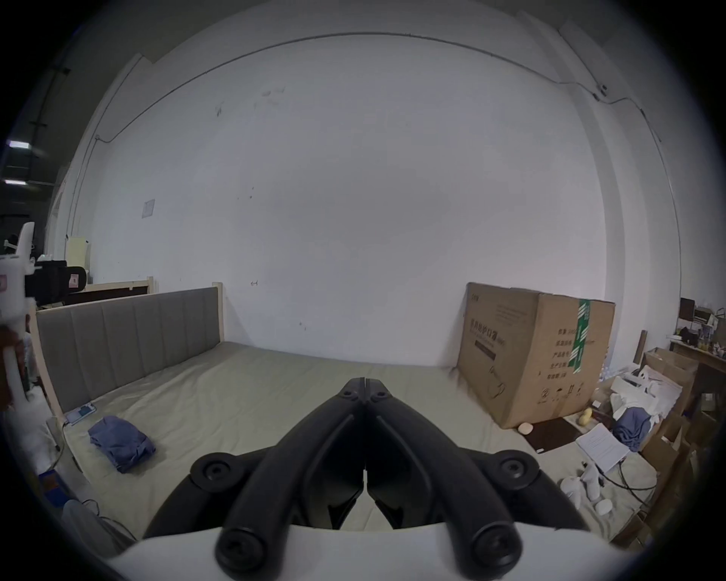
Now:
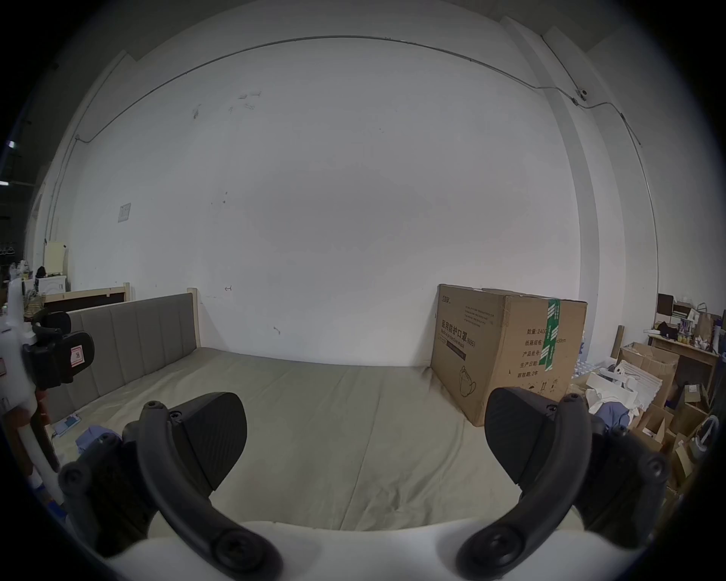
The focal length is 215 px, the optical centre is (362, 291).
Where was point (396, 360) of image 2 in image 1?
[423, 359]
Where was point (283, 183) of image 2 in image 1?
[311, 179]
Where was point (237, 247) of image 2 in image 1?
[264, 242]
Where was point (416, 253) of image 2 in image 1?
[445, 250]
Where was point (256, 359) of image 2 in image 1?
[280, 355]
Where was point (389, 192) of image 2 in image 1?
[417, 189]
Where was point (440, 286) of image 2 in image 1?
[469, 284]
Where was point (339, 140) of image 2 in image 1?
[366, 136]
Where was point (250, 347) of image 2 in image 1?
[274, 342]
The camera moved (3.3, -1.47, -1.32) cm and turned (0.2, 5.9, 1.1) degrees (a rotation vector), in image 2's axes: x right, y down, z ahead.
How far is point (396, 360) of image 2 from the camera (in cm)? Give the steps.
In image 1: (423, 359)
Lens distortion: small
With the camera's turn undone = (423, 359) rotated by (-0.2, -5.9, -1.1) degrees = (401, 357)
Parallax in x = 401 - 396 = 5 px, too small to triangulate
Estimated depth ≈ 121.1 cm
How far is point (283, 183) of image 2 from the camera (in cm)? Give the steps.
In image 1: (311, 179)
Lens distortion: too large to triangulate
Estimated depth ≈ 110.5 cm
